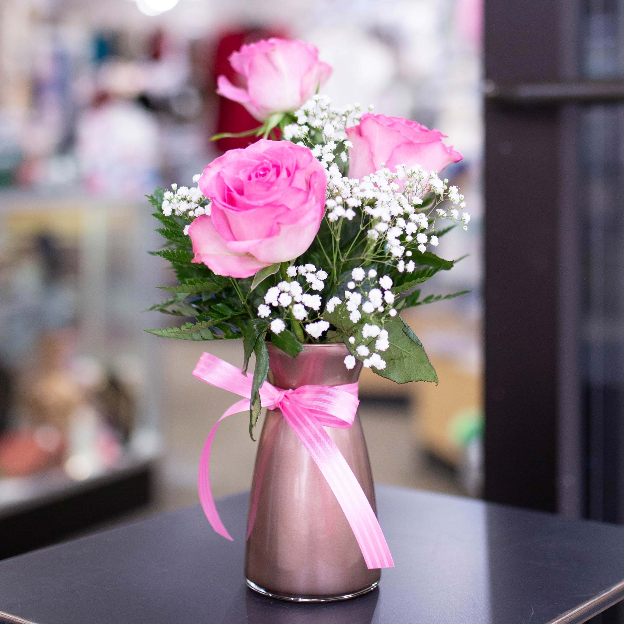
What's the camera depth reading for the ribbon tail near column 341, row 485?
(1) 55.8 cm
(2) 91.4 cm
(2)
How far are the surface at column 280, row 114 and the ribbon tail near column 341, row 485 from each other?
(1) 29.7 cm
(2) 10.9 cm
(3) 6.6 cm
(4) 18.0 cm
(1)
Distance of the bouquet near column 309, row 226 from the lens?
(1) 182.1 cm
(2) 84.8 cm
(2)
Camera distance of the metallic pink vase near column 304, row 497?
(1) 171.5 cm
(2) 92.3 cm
(2)
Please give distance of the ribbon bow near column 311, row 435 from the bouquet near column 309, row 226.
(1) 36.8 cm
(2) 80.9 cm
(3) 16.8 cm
(3)
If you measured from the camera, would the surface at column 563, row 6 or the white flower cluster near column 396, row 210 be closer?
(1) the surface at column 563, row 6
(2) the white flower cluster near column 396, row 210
(2)
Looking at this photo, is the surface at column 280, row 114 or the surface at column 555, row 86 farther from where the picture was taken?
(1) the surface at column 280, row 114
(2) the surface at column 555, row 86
(2)
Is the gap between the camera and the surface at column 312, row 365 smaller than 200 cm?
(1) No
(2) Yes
(2)
